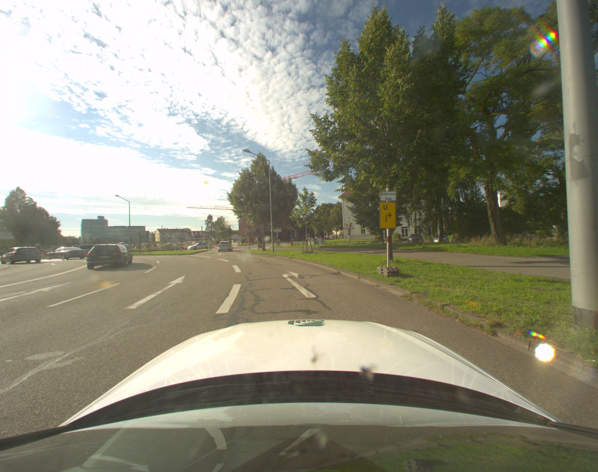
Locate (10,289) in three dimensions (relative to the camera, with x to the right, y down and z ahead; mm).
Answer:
(-10033, 1870, 7667)

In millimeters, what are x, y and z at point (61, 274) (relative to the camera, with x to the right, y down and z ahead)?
(-12226, 1999, 11322)

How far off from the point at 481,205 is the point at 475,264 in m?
17.7

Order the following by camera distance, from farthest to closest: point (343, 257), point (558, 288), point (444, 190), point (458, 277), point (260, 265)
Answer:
point (444, 190) → point (343, 257) → point (260, 265) → point (458, 277) → point (558, 288)

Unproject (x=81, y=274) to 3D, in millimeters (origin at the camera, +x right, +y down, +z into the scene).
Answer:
(-11245, 1972, 11331)

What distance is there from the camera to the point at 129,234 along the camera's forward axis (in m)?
40.9

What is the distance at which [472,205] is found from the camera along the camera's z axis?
23143 mm

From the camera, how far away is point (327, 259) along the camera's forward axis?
1318 centimetres

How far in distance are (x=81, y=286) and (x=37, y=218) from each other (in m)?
63.1

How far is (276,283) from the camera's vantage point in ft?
24.7

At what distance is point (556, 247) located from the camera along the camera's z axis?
12488mm

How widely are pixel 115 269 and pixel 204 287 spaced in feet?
31.1

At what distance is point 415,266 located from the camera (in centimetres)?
917

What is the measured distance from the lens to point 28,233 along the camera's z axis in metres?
47.7

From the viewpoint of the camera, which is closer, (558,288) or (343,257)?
(558,288)

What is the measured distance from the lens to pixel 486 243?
15.5 meters

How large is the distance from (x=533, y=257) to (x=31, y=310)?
17.7 meters

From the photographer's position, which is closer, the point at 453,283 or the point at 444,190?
the point at 453,283

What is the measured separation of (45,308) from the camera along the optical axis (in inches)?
207

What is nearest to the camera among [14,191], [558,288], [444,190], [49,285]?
[558,288]

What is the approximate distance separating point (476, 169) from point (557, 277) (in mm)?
5310

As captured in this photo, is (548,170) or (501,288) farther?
(548,170)

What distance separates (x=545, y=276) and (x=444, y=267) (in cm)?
281
